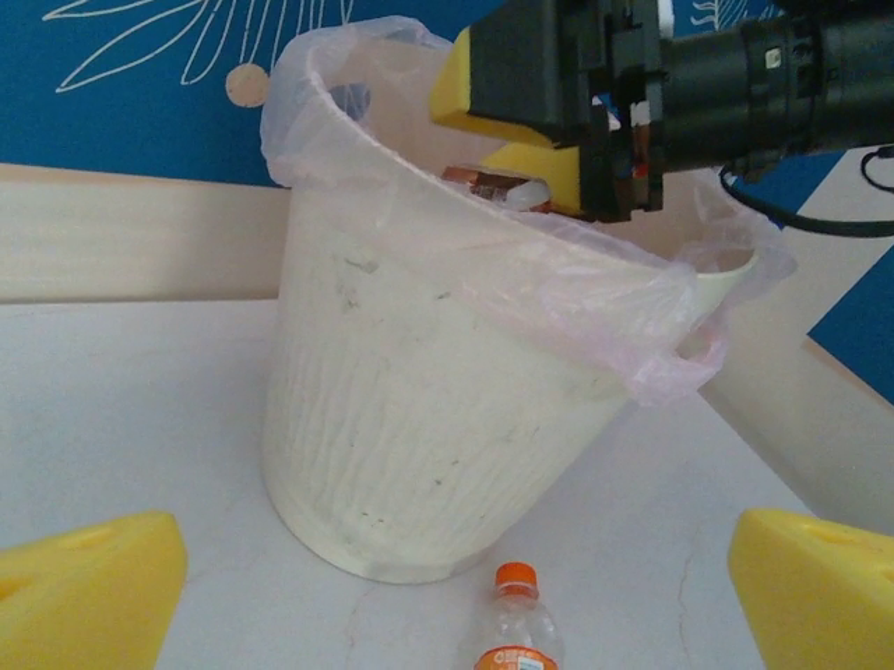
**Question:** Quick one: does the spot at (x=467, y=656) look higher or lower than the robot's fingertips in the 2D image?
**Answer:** Lower.

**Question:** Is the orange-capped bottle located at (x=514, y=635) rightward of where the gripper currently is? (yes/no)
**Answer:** Yes.

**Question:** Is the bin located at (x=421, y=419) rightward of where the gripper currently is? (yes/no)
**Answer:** No.

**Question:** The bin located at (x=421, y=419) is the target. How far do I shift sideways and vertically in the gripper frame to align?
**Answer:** 16 mm left; 84 mm down.

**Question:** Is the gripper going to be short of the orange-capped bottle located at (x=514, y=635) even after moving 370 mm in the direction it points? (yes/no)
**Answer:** No.

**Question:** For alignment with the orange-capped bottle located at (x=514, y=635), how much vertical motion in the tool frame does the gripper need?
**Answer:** 245 mm down.

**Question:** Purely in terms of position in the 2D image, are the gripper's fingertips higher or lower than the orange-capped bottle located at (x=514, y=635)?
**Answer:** Higher.

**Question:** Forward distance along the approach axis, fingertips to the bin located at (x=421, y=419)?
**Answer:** About 158 mm.

